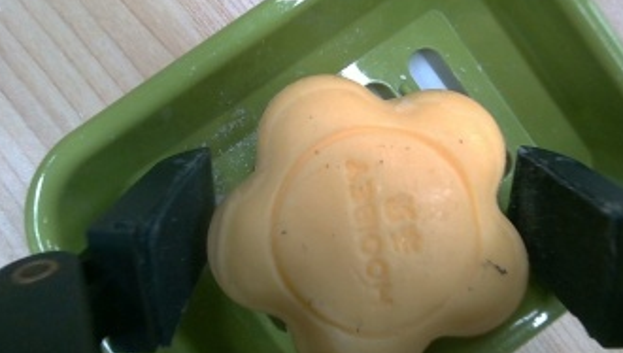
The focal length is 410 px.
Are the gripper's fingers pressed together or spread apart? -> They are spread apart, with one on each side of an object.
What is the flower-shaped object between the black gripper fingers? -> A bar of soap
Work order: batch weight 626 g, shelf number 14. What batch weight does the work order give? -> The work order gives a batch weight of 626 g.
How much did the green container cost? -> Can't tell from the photo
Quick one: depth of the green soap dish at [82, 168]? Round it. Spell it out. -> Nine centimetres.
